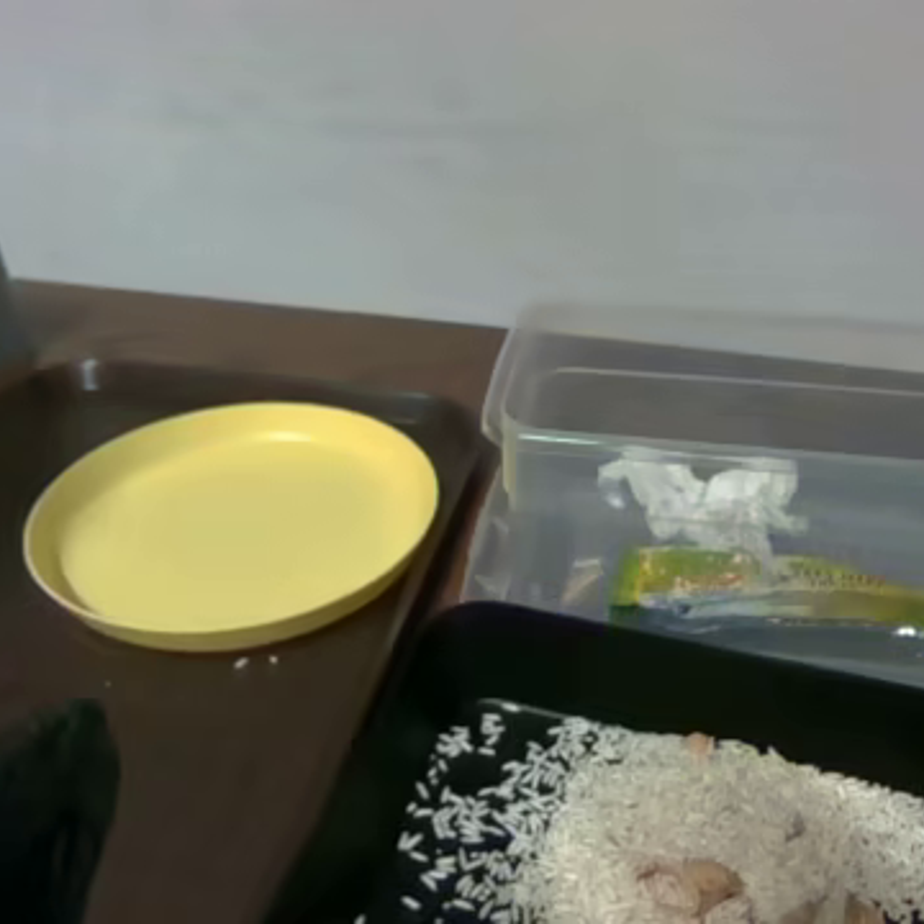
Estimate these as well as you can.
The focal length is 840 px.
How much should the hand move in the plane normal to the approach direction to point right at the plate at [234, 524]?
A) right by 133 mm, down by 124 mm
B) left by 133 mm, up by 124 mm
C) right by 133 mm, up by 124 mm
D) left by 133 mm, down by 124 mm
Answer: D
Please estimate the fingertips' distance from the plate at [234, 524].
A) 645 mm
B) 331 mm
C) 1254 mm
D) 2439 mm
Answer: B
